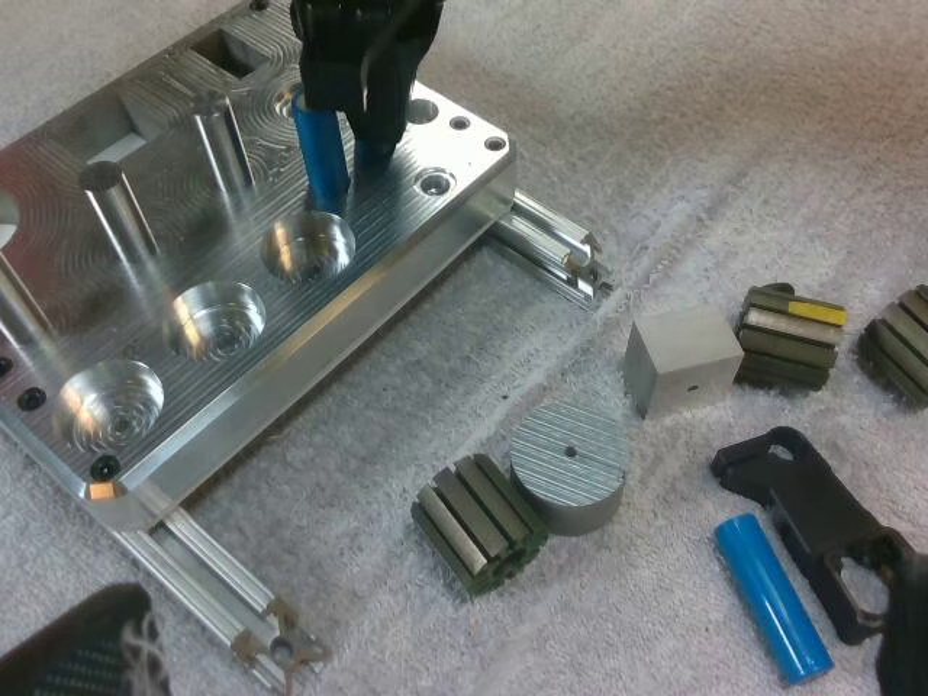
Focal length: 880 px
Q: How wide does the small grey block at 685,354 measure? Round it.
A: 5 cm
Q: What's the depth to the small grey block at 685,354? Round it.
A: 36 cm
Q: Quick one: is the round grey disc at 569,456 under 9 cm wide?
A: yes
Q: How far away from the viewer does the round grey disc at 569,456 sit? Round it.
A: 35 cm
